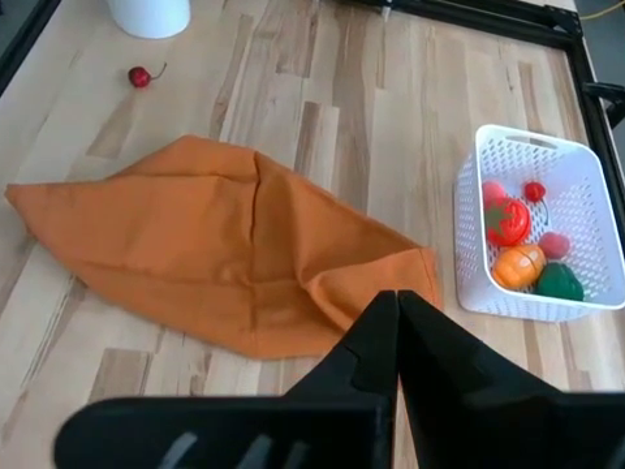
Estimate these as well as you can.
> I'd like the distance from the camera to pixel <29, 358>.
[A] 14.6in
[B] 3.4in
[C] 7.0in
A
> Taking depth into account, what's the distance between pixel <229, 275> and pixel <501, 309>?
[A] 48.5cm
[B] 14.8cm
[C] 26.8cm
C
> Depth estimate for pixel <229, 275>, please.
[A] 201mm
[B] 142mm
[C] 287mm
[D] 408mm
D
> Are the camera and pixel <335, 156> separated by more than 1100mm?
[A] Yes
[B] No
B
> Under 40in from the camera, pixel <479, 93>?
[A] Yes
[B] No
A
